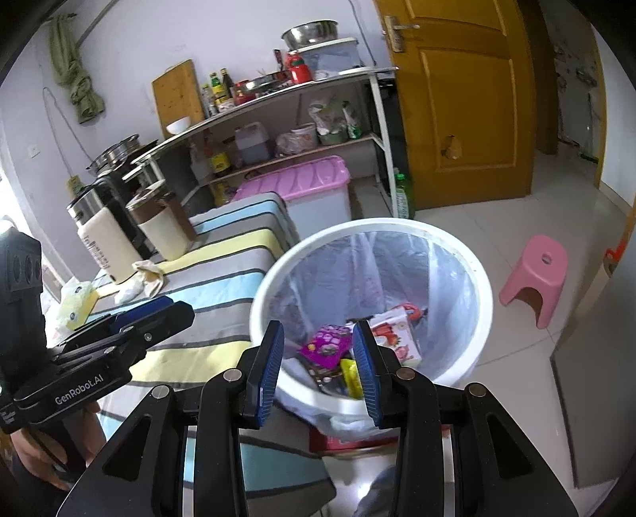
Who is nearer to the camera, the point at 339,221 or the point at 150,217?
Pretty sure it's the point at 150,217.
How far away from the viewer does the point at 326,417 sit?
Roughly 0.166 metres.
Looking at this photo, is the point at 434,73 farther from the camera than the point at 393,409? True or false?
true
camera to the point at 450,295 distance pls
Around 0.255 metres.
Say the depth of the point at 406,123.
That's 0.893 metres.
